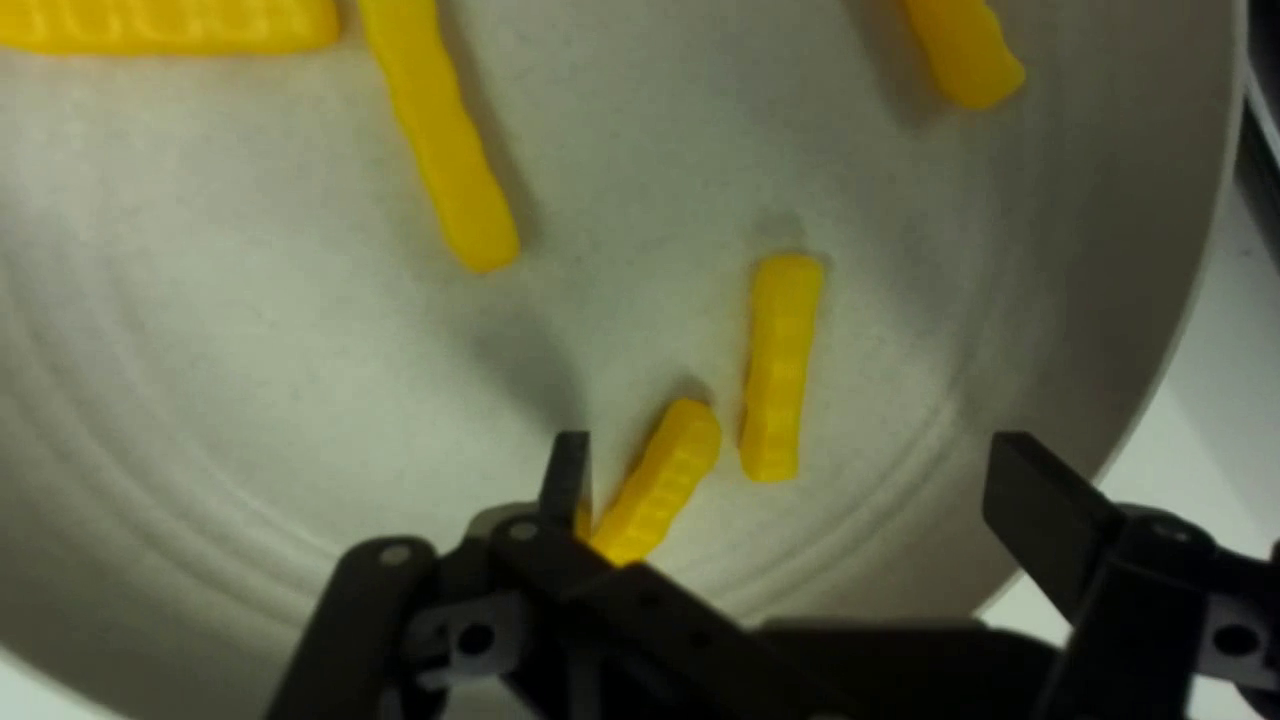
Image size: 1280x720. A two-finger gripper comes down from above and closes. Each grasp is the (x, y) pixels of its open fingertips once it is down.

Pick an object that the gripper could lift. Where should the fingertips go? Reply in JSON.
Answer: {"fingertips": [[695, 364], [839, 364]]}

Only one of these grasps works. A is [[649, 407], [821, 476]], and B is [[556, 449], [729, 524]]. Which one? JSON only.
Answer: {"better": "B", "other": "blocked"}

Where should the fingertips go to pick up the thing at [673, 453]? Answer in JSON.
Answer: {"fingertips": [[596, 453], [704, 506]]}

